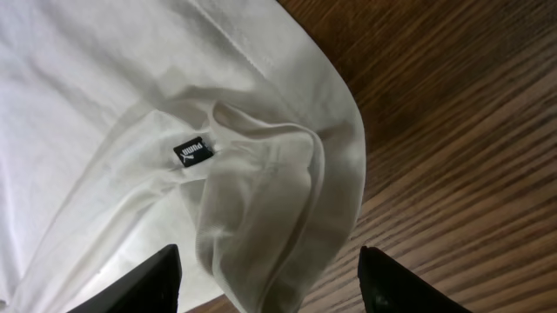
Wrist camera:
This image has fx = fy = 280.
claw alignment to the white garment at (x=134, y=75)	Left by 78 mm, up by 47 mm.
viewer distance to the white garment	155 mm.
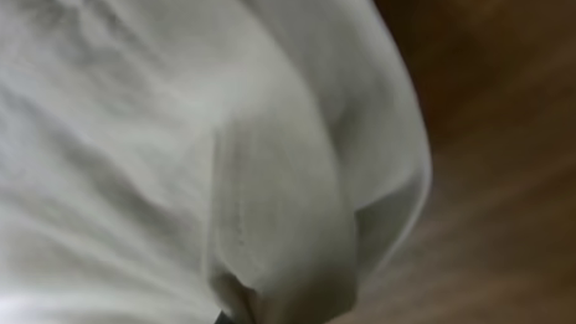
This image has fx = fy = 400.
claw alignment to the white garment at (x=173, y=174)	Left by 25 mm, up by 26 mm.
viewer distance to the white garment	103 mm.
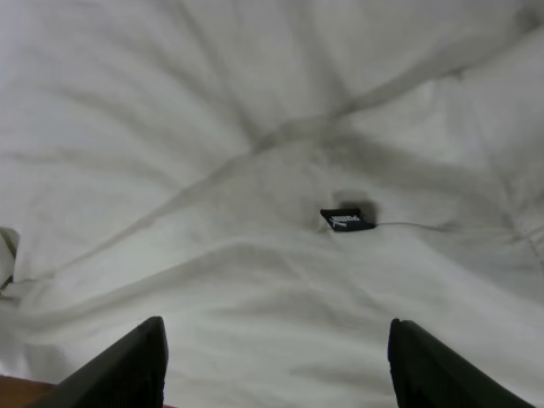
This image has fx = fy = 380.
claw alignment to the white fabric at (x=153, y=124)	Left by 69 mm, up by 26 mm.
viewer distance to the white fabric at (x=153, y=124)	192 mm.
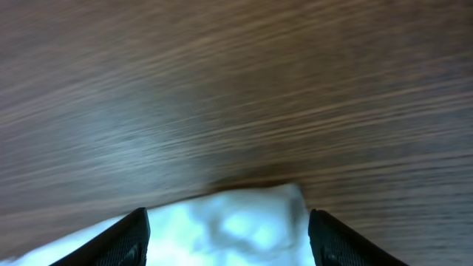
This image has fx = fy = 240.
viewer distance to the white fabric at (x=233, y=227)	115 mm.
